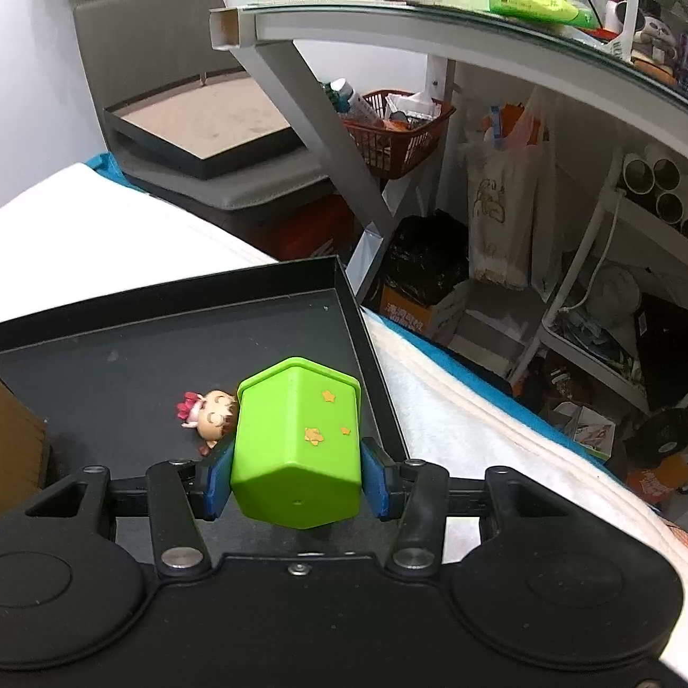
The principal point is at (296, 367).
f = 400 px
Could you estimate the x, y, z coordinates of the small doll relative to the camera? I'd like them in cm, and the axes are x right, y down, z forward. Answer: -5.3, 3.9, 22.5
